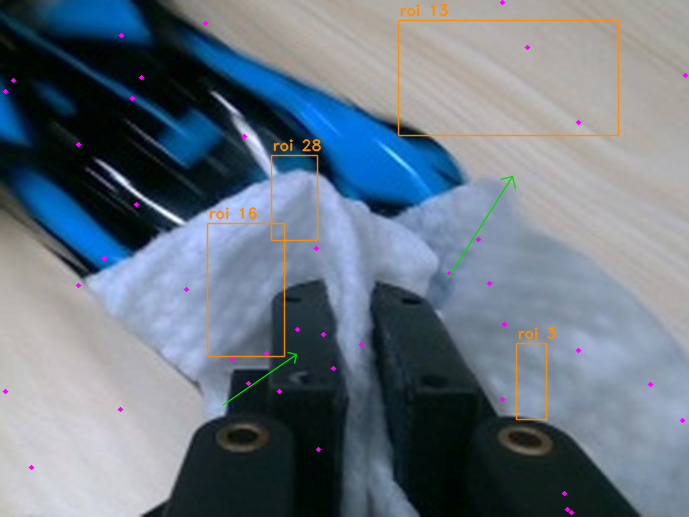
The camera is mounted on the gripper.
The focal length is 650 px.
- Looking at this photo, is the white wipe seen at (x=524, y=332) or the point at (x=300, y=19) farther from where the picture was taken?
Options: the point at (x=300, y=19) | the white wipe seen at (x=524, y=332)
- the point at (x=300, y=19)
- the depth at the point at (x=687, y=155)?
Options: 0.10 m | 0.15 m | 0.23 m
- 0.15 m
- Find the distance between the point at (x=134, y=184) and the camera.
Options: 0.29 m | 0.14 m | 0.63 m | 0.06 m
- 0.14 m
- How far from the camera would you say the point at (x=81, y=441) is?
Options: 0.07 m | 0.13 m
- 0.13 m
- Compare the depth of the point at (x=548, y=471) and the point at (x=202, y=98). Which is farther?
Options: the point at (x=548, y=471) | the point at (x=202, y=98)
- the point at (x=202, y=98)
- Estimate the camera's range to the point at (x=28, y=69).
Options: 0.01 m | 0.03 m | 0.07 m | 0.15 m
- 0.15 m
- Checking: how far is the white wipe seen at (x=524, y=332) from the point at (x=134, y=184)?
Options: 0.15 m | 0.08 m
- 0.08 m
